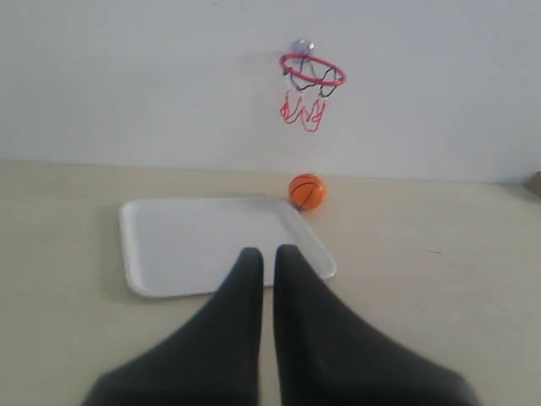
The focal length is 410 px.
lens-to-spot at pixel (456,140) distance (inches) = 33.5
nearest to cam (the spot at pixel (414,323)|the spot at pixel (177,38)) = spot at pixel (414,323)
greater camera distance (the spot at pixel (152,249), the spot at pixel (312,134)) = spot at pixel (312,134)
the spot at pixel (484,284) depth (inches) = 23.1
